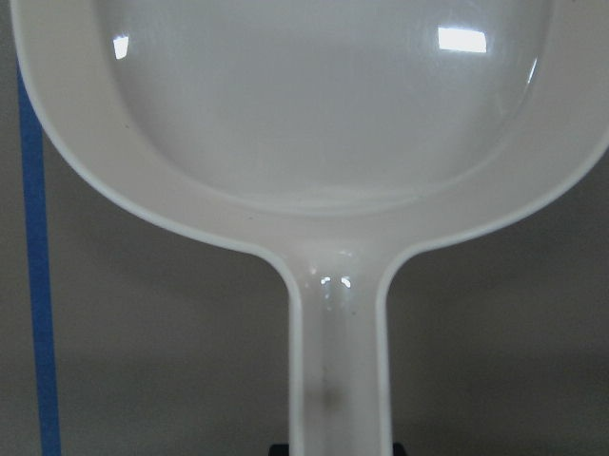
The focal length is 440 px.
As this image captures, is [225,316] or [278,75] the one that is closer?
[278,75]

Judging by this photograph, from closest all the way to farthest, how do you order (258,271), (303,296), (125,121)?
(303,296)
(125,121)
(258,271)

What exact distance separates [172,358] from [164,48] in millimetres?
147

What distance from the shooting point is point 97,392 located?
223 mm

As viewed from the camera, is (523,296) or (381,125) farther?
(523,296)

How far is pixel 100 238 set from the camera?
0.212 meters

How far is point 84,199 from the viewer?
0.209m

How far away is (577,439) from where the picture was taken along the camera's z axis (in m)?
0.231

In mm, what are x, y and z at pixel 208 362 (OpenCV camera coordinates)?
(-48, 66, 222)

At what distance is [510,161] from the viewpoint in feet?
0.601

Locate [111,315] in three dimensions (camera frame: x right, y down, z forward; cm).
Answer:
(-9.5, 4.2, 21.8)

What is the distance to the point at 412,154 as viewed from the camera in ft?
0.647

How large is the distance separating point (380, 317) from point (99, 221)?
5.62 inches

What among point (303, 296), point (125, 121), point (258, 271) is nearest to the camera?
point (303, 296)

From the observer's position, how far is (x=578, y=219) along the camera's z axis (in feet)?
0.702

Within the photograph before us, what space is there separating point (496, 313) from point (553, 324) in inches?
1.18

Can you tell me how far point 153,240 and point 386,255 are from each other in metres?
0.119

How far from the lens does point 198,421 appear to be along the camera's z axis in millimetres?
226

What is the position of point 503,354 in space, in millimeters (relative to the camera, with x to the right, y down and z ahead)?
(100, 63, 223)

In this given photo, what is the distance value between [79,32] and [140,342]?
143mm

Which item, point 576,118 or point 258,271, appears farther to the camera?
point 258,271

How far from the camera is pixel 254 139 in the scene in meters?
0.197

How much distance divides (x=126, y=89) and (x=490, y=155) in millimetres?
161
